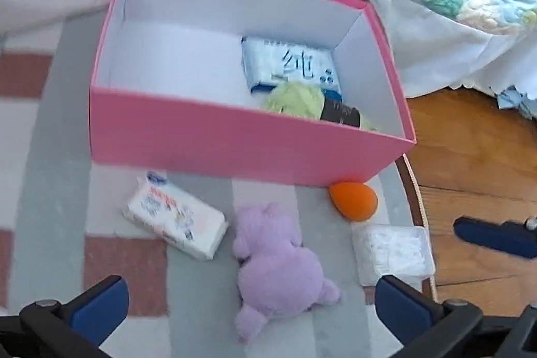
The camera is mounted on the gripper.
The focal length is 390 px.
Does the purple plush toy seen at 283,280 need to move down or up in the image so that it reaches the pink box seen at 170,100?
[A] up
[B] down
A
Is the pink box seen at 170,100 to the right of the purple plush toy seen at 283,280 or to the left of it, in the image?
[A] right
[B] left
B
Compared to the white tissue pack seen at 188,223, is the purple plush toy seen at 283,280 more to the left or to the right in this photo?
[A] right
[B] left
A
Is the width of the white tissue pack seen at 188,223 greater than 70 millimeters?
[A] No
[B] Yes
A
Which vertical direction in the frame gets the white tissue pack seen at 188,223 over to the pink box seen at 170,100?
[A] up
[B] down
A
